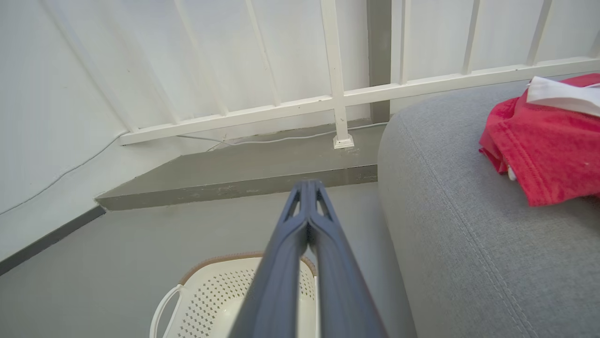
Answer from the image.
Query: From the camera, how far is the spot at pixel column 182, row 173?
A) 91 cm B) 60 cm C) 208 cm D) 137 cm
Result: A
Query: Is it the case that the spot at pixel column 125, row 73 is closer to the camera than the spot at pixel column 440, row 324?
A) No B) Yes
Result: A
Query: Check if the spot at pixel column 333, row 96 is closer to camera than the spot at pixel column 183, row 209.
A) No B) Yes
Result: B
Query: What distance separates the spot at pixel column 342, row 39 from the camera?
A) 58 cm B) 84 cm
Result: B
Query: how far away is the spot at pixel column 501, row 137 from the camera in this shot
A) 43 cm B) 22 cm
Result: B
